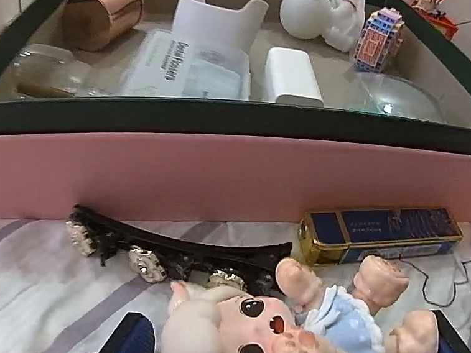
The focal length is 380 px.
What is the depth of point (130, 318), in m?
0.100
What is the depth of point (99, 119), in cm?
11.6
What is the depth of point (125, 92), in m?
0.140
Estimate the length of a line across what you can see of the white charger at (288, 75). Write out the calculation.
True span ≈ 2.6 cm
Edge pixels: (264, 73), (316, 79)
Apparent span = √((316 − 264)² + (79 − 73)²) = 52 px
